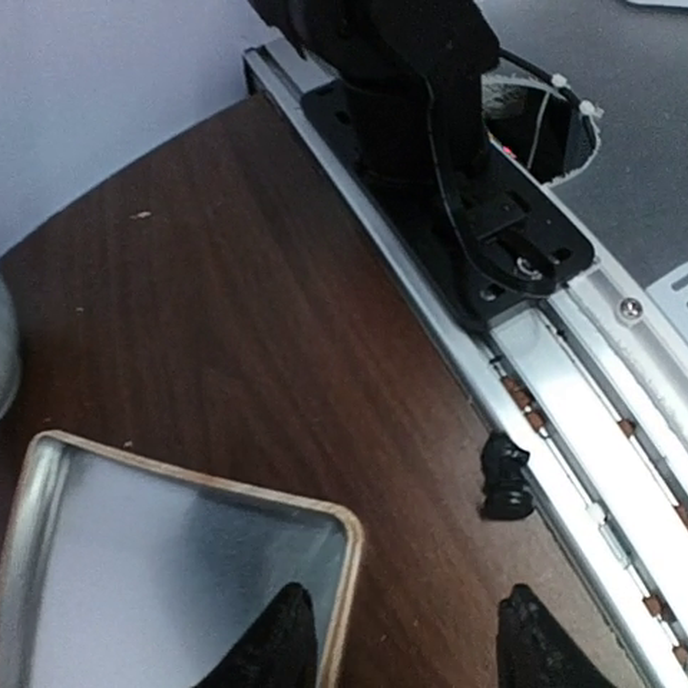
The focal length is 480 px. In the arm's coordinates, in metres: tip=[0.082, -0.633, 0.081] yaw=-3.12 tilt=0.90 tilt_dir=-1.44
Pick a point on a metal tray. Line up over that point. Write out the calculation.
Metal tray: at (141, 565)
Going straight down, the gripper lands at: (433, 598)
Error right in the image: about -0.122 m
Error up in the image: about 0.005 m
Image right, in the arm's axes = (cos(yaw), sin(yaw)) = (cos(-3.12), sin(-3.12)) = (-1.000, -0.022)
Image up, in the arm's axes = (-sin(yaw), cos(yaw)) = (0.022, -1.000)
Move = error right * image right + error up * image up = -0.122 * (-1.000, -0.022) + 0.005 * (0.022, -1.000) = (0.122, -0.002) m
Target = tip + move = (0.082, -0.633) + (0.122, -0.002) = (0.204, -0.635) m
Distance to move = sqrt(0.122^2 + (-0.002)^2) = 0.122 m
Lined up already (within 0.02 m)? 0.122 >= 0.02, so no
